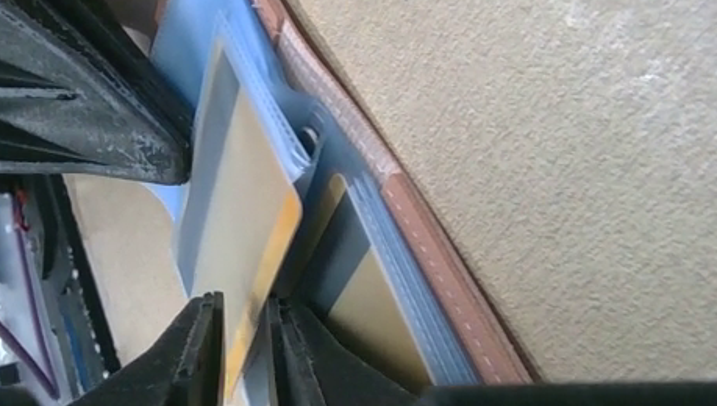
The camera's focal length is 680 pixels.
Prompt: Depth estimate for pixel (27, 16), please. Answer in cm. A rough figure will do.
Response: The depth is 16 centimeters.

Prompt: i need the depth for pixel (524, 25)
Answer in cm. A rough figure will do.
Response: The depth is 10 centimeters.

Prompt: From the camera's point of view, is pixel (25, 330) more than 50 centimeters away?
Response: Yes

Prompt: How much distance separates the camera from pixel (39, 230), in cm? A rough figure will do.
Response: 45 centimeters, roughly.

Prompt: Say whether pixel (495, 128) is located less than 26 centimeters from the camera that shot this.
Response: Yes

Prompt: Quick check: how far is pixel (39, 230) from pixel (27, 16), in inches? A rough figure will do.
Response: Estimated: 13 inches.

